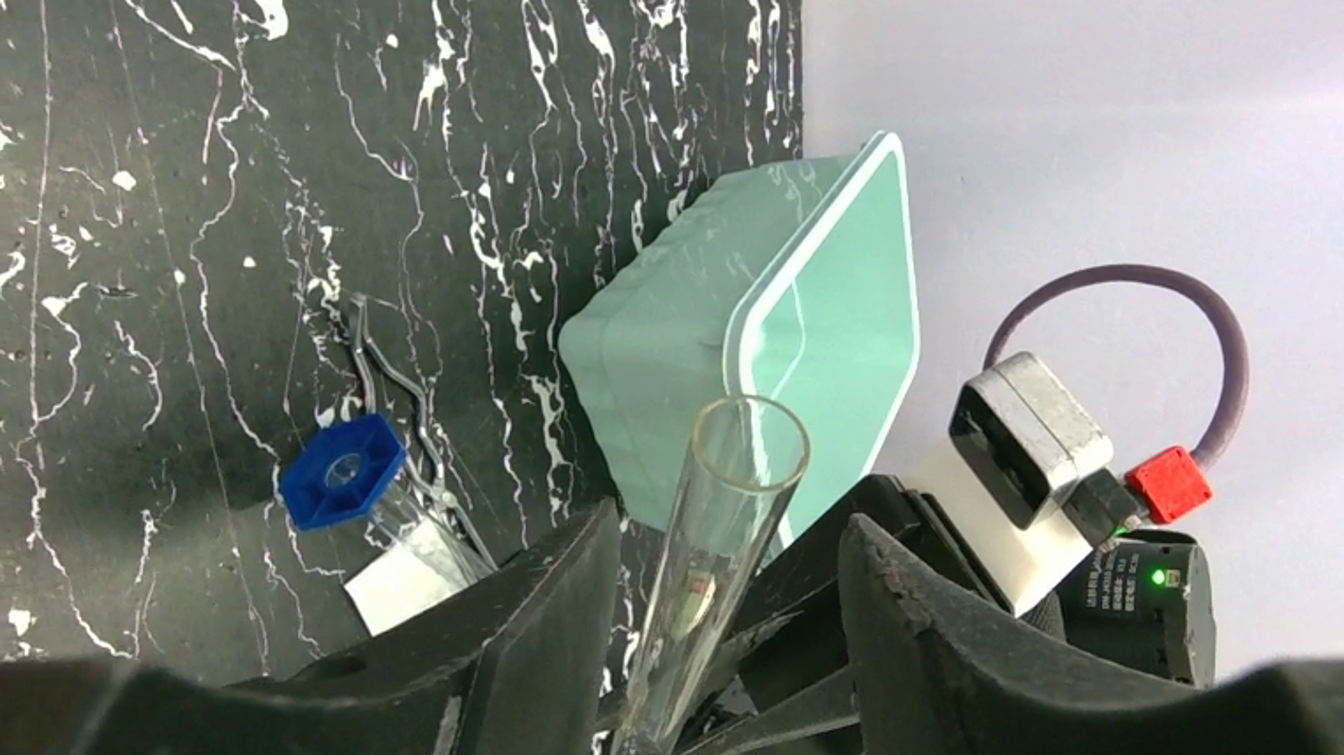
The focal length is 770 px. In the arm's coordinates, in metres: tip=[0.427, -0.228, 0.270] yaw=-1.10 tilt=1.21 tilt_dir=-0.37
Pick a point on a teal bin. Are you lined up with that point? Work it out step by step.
Teal bin: pixel (761, 304)
Going straight down, the gripper lands at: (81, 395)
Gap right in the picture: about 0.231 m
Gap up in the picture: about 0.022 m
Picture right, in the arm's axes = (cos(yaw), sin(yaw)) = (cos(-1.10), sin(-1.10)) = (0.454, -0.891)
Picture up, in the arm's axes = (-sin(yaw), cos(yaw)) = (0.891, 0.454)
Move = gap right * picture right + gap up * picture up = 0.231 * (0.454, -0.891) + 0.022 * (0.891, 0.454) = (0.124, -0.196) m
New position = tip + move = (0.427, -0.228) + (0.124, -0.196) = (0.551, -0.424) m
Distance to move = sqrt(0.124^2 + (-0.196)^2) = 0.232 m
Lined up (within 0.02 m)? 0.232 >= 0.02, so no
